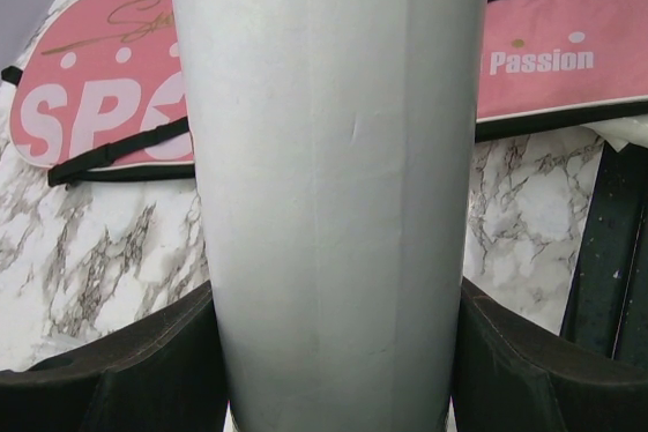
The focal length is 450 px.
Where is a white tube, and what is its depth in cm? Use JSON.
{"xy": [336, 195], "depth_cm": 7.8}
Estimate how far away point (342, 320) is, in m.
0.09
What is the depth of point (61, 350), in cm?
41.2
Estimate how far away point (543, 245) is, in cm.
33.1
